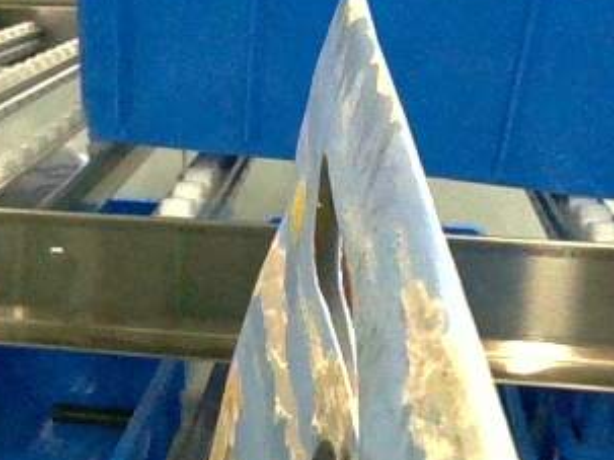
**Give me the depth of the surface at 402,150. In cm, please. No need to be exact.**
About 10 centimetres.

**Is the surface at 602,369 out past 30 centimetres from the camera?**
Yes.

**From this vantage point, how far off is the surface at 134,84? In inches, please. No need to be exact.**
About 24 inches.

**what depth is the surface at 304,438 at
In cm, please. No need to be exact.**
About 12 centimetres.

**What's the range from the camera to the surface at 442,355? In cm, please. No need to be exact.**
About 7 centimetres.

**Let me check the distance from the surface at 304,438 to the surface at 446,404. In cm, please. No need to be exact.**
About 6 centimetres.

